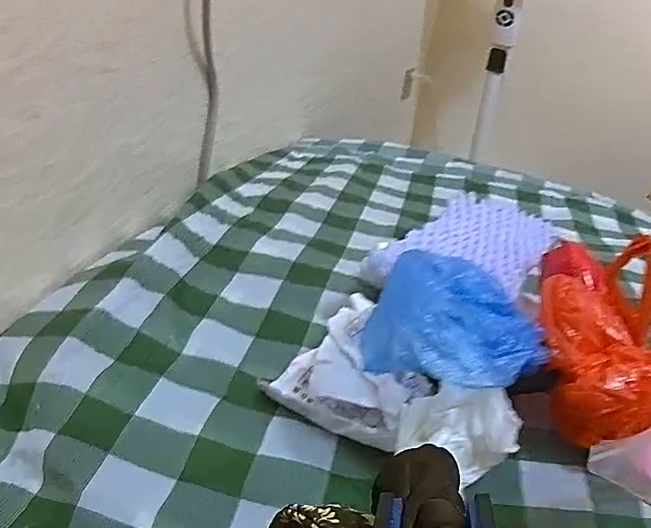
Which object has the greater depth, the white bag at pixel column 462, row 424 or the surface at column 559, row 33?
the surface at column 559, row 33
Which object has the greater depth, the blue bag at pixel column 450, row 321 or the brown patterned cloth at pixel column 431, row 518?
the blue bag
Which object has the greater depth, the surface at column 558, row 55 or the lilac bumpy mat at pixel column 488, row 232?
the surface at column 558, row 55
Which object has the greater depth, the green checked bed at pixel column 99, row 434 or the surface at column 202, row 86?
the surface at column 202, row 86
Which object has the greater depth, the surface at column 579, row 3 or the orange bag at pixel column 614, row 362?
the surface at column 579, row 3
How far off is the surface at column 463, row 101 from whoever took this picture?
63.2 inches
